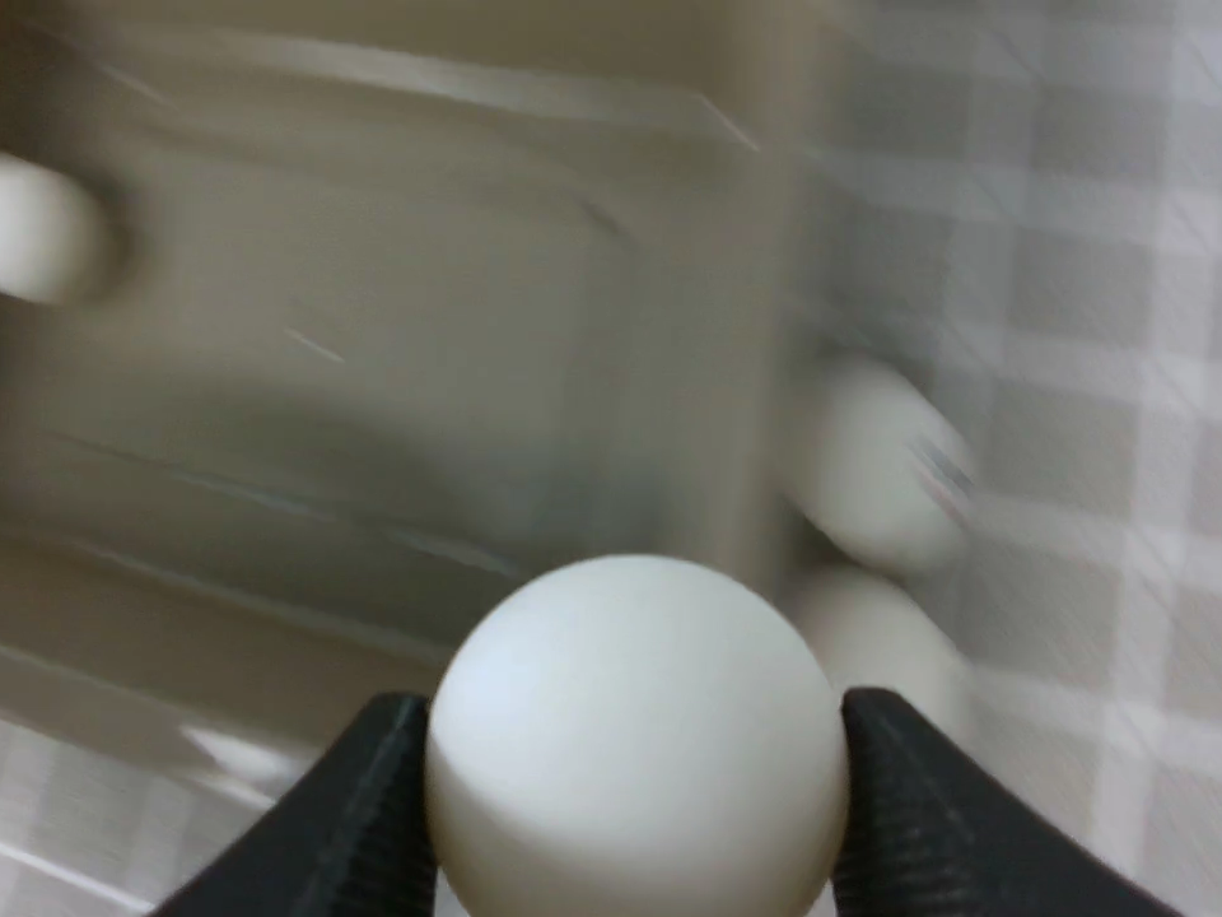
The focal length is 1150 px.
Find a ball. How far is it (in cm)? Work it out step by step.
Pixel: (639, 740)
Edges: (429, 736), (843, 736)
Span in the image = 843 - 429 = 414 px
Actual span ≈ 3.7 cm
Distance from the camera = focal length · actual span / span in the image = 1150 · 3.7 / 414 = 10.3 cm
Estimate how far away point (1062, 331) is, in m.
0.303
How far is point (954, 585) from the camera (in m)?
0.296
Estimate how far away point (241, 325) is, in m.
0.361
